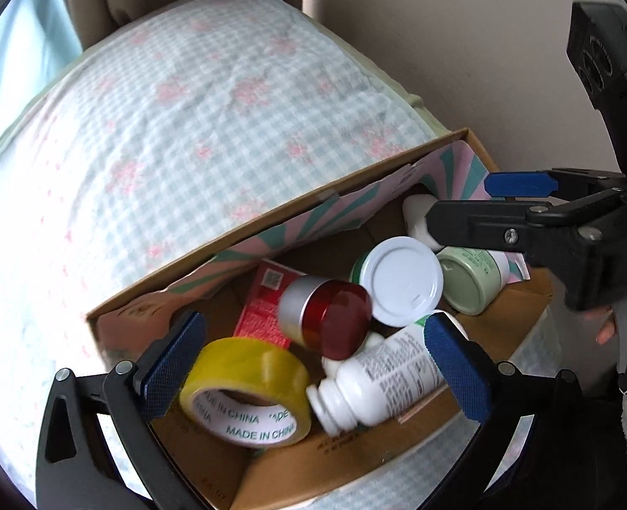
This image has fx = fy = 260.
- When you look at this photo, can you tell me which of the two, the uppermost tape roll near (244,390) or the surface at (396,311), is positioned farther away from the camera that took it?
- The surface at (396,311) is the more distant one.
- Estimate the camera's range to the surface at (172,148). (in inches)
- Depth: 9.2 inches.
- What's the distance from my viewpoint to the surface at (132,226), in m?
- Its depth is about 0.224 metres.
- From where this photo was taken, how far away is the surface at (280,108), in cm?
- I'd say 24.4 centimetres.
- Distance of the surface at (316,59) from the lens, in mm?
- Around 253 millimetres.
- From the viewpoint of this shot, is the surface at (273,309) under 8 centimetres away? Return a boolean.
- false
